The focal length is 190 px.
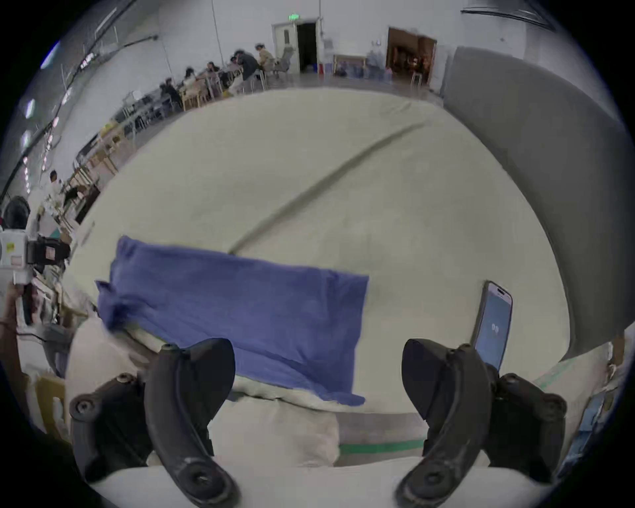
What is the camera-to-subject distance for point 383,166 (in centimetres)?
39.1

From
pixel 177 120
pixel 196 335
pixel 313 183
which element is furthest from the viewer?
pixel 177 120

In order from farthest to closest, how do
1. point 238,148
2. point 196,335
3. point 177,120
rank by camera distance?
point 177,120 → point 238,148 → point 196,335

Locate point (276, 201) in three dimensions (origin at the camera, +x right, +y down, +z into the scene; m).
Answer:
(-0.078, -0.101, 0.344)

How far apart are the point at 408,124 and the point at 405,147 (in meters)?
0.234

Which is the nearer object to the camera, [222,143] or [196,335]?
[196,335]

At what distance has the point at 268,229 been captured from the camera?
1.015 feet

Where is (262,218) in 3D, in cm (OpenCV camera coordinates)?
(-9.9, -6.5, 32.4)

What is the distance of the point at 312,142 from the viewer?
0.462 metres

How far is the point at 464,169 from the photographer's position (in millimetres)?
401

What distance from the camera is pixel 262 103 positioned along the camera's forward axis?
0.769 metres

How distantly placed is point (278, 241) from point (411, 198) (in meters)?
0.267

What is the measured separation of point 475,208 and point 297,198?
0.393 metres

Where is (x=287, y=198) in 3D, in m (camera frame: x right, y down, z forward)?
(-0.057, -0.106, 0.346)

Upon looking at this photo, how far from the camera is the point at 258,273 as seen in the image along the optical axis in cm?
26.4

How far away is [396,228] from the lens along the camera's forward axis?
29.6cm

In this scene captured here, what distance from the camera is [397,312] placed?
0.747 ft

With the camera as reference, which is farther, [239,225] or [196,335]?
[239,225]

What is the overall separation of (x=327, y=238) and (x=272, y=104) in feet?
2.934

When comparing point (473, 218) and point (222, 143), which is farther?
point (222, 143)

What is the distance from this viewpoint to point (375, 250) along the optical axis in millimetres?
276

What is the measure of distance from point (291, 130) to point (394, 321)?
59.6 centimetres

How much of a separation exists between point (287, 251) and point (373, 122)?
1.919ft
